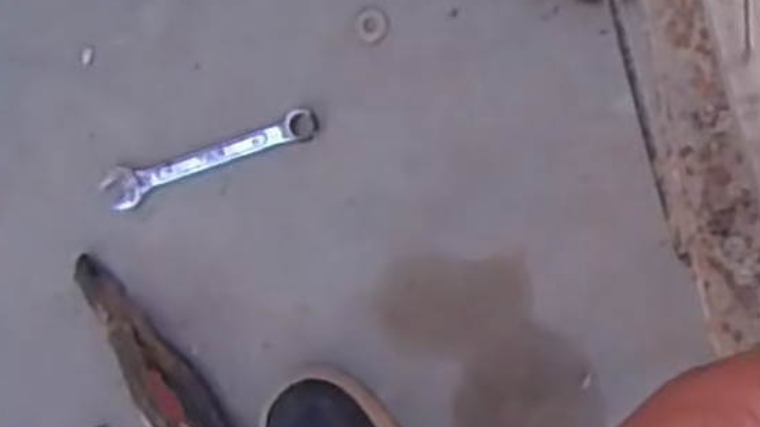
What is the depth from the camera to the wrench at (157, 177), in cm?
68.1
